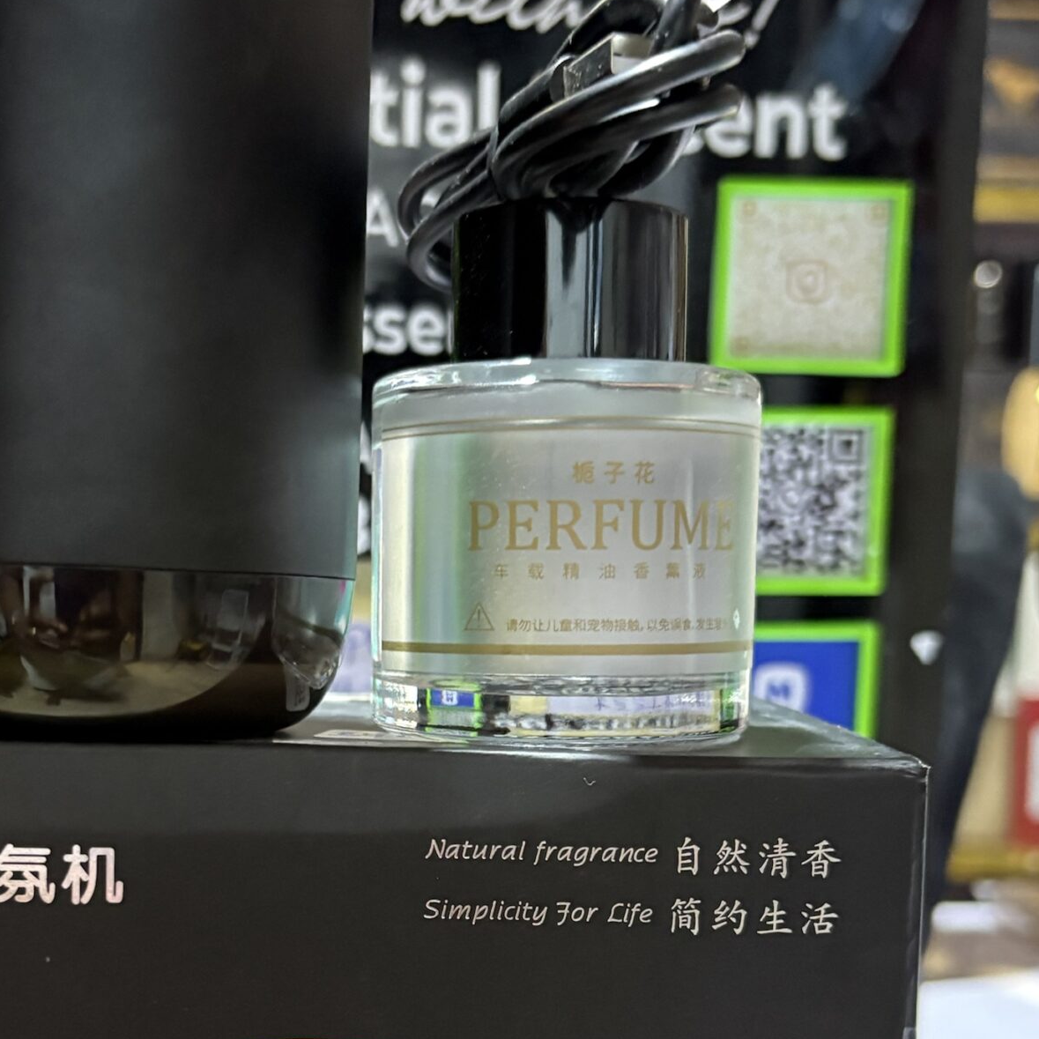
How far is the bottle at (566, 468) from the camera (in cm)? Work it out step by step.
Edge pixels: (559, 202), (559, 740)
Physical span ≈ 6.6 cm
Apparent span = 740 − 202 = 538 px
Focal length ≈ 1690 px
Depth = focal length × physical span ÷ apparent span = 1690 × 6.6 ÷ 538 = 20.7 cm
